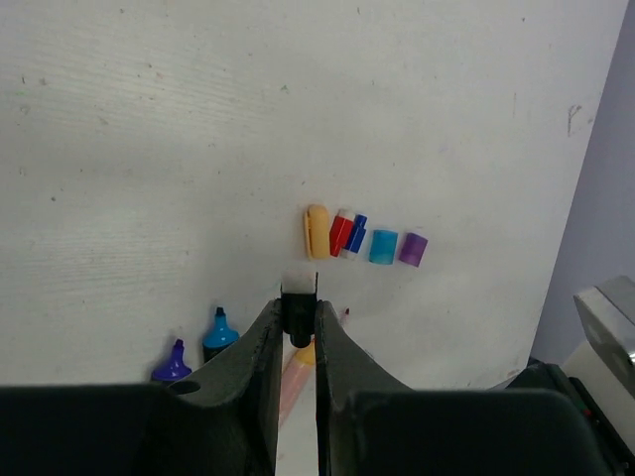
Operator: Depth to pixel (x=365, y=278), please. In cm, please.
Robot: 37.3 centimetres
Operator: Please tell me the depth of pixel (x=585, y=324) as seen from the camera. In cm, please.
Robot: 17.9 centimetres
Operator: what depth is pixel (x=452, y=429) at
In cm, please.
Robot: 3.2 centimetres
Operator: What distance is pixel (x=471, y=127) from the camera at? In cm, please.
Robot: 41.7 centimetres
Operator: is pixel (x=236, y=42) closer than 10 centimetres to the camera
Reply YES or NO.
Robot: NO
